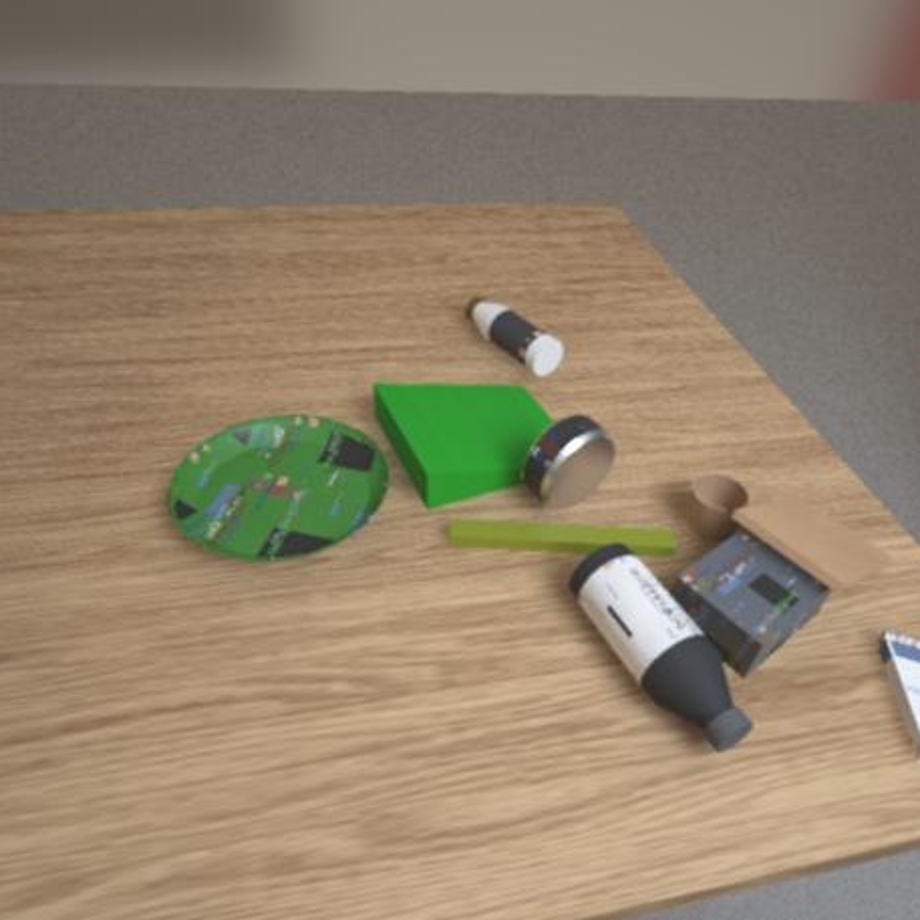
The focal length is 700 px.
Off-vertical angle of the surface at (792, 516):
67°
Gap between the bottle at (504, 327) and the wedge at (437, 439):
2.0 centimetres
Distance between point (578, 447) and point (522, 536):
8.9 centimetres
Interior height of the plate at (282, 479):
1.8 centimetres
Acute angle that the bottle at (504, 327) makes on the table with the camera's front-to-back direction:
39°
